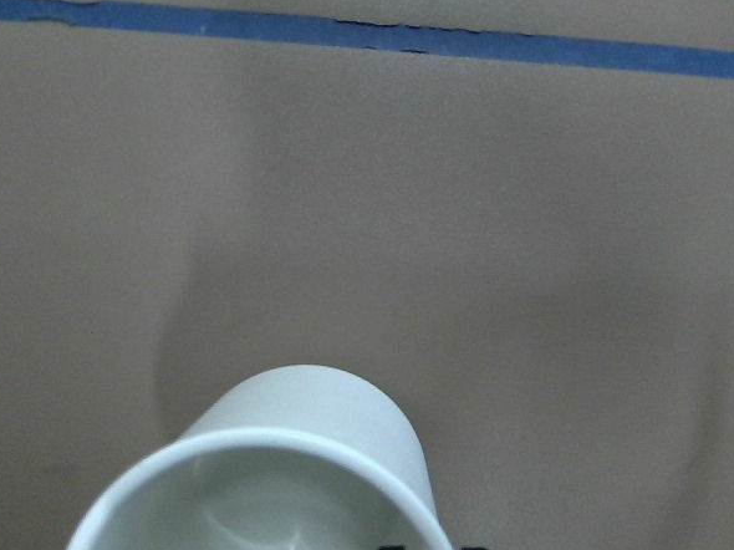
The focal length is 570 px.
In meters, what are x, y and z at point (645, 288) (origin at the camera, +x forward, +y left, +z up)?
(0.212, -0.103, -0.005)

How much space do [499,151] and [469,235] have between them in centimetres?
3.3

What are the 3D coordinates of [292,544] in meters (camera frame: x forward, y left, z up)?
(0.212, 0.027, -0.099)

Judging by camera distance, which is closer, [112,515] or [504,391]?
[112,515]

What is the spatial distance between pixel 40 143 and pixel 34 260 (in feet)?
0.142

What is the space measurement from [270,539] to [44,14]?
0.208m

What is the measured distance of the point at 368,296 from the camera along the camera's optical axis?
0.214 metres

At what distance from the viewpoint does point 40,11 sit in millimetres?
211

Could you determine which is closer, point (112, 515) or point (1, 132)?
point (112, 515)

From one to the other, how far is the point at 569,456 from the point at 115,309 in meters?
0.179

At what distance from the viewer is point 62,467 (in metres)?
0.221

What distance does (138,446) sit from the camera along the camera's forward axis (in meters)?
0.220

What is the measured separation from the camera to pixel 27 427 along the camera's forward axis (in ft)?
0.722

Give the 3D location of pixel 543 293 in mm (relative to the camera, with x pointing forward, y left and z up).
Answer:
(213, -66, -7)

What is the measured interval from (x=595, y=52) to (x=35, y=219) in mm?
214

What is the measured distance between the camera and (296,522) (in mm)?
212

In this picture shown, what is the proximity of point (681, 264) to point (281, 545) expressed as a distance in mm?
180

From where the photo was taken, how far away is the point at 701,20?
205 millimetres

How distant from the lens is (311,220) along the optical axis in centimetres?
21.3

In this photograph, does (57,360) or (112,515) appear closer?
(112,515)

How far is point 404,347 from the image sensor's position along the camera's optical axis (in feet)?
0.705
